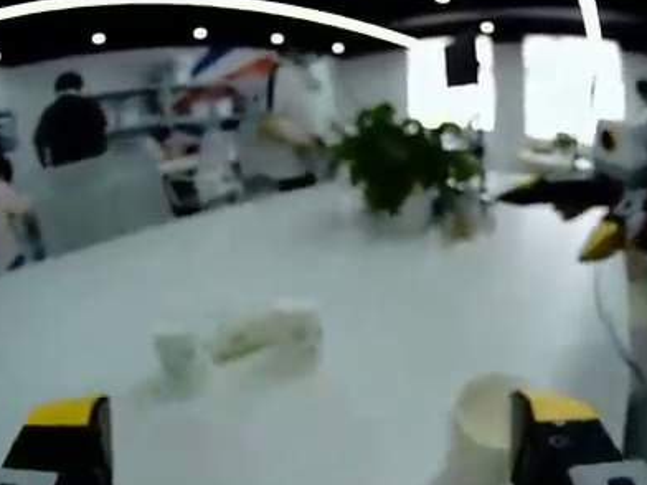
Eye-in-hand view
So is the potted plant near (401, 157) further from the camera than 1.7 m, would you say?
no
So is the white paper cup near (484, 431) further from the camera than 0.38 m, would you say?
no
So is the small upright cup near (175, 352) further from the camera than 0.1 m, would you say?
yes
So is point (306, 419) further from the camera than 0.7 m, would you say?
no
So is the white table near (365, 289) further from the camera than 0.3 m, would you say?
yes
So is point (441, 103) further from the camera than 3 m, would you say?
yes
